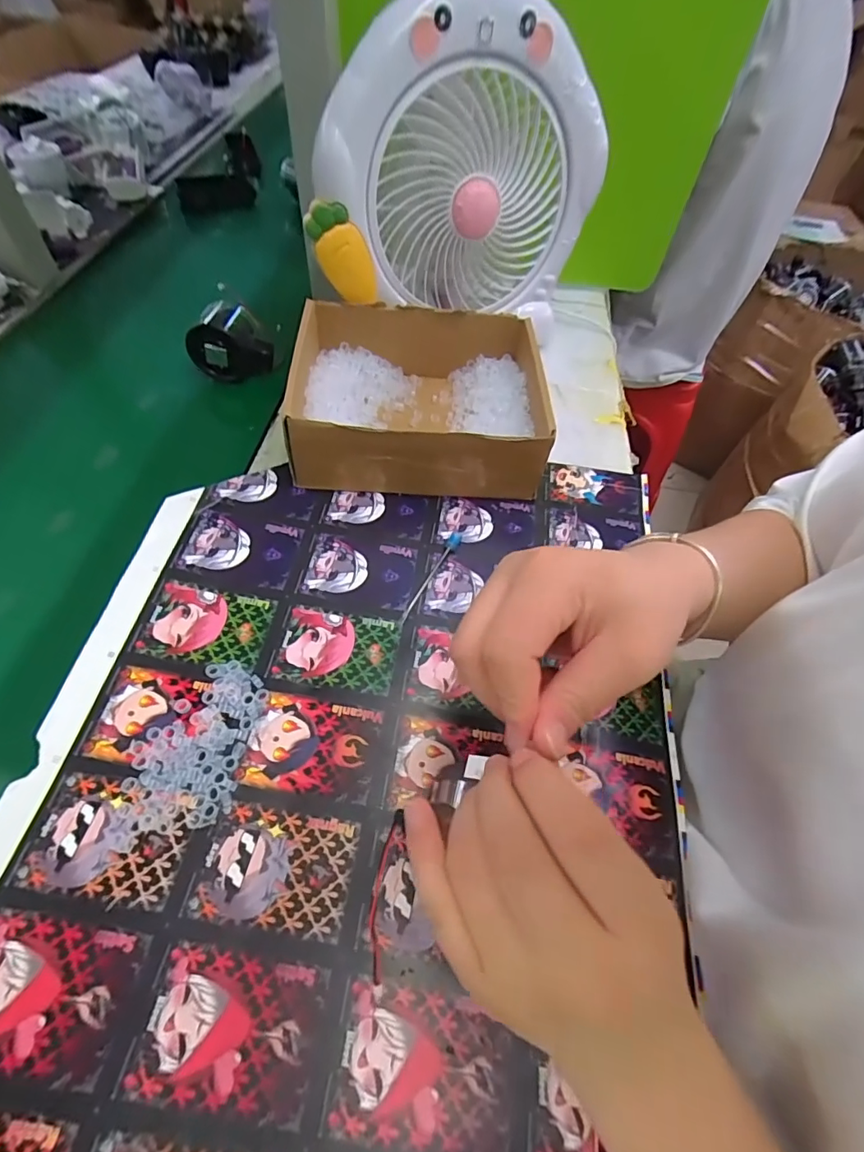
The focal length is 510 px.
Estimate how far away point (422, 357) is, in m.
0.415
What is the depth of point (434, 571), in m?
0.382
